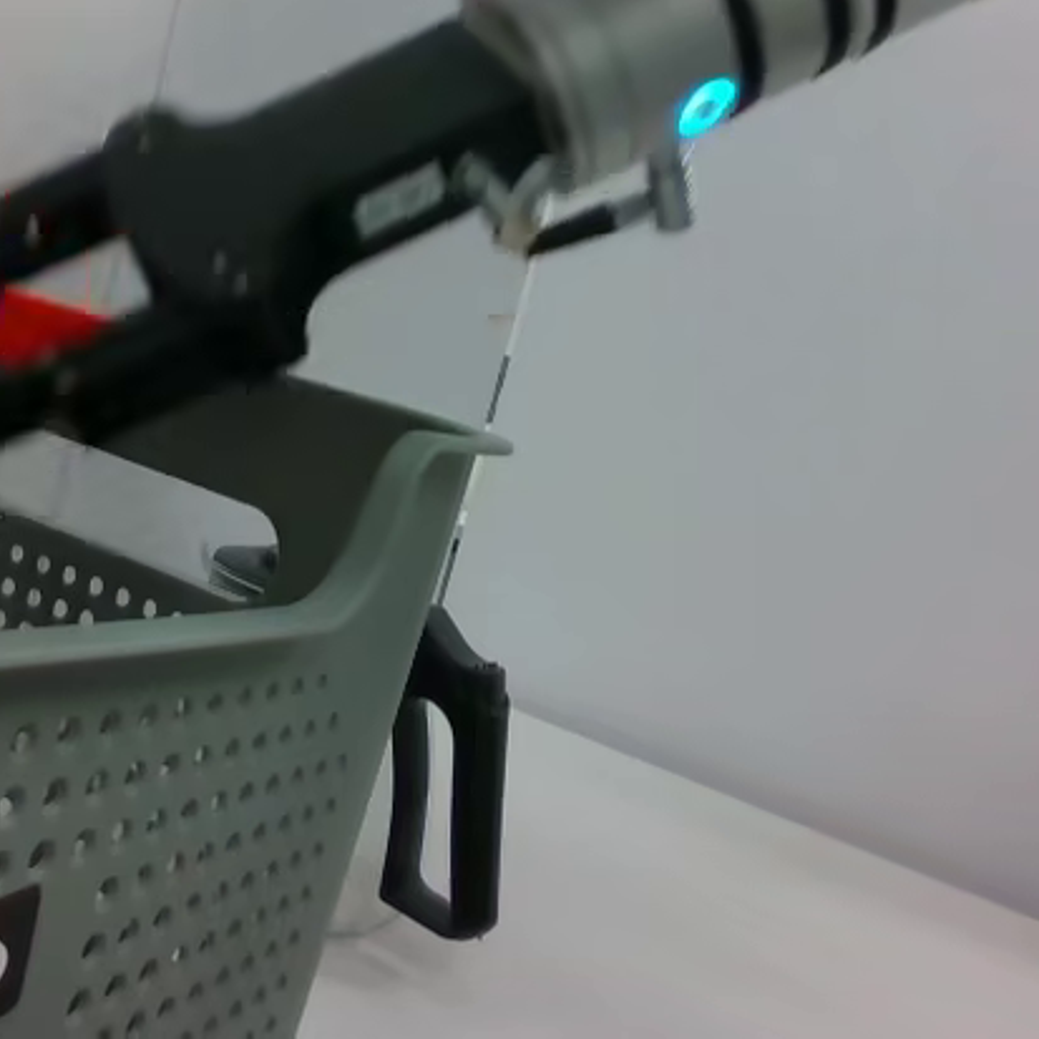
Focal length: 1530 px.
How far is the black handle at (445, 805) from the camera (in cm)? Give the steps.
Real size ≈ 10.1 cm
Opposite edges: (436, 933), (458, 629)
Apparent size = √((458 − 436)² + (933 − 629)²) = 305 px
Distance = focal length × real size / apparent size = 1530 × 10.1 / 305 = 50.7 cm
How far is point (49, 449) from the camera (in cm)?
61.1
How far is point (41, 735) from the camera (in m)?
0.232
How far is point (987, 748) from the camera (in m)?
0.812
